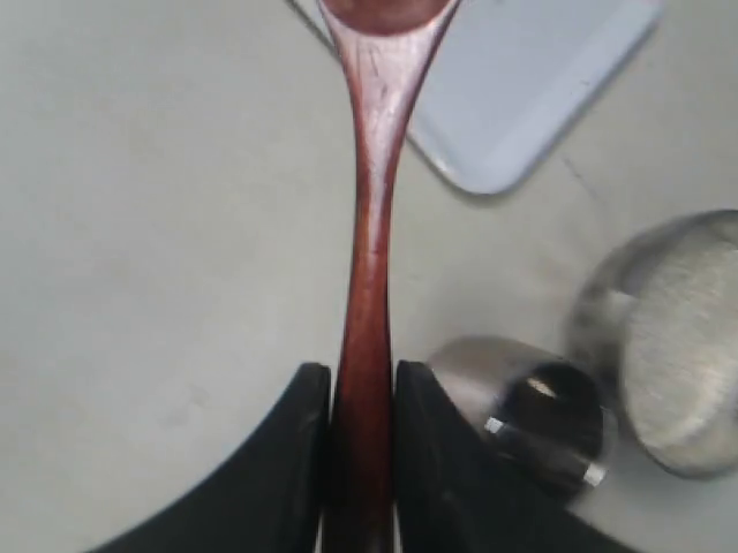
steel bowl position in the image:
(x=594, y=316)
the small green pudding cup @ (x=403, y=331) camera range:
Small green pudding cup not visible.
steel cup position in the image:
(x=524, y=409)
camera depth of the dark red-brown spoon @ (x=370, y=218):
11.1 cm.
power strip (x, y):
No power strip in this image.
